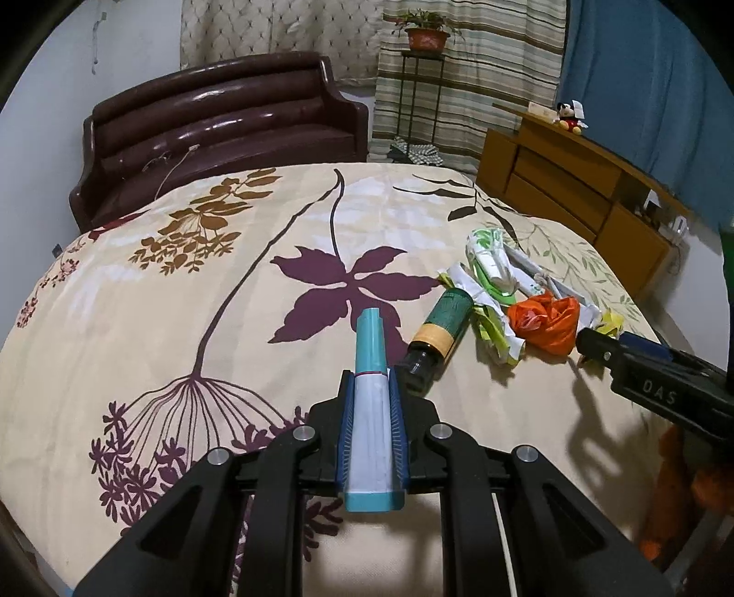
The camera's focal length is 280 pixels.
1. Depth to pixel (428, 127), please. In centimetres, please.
roughly 176.7 cm
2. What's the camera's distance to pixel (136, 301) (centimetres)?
roughly 17.7 cm
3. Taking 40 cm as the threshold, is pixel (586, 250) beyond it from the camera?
no
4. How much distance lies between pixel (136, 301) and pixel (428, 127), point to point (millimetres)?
roughly 2180 mm
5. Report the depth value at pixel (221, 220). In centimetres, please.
roughly 26.6 cm
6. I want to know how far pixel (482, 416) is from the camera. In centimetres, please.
roughly 14.2 cm
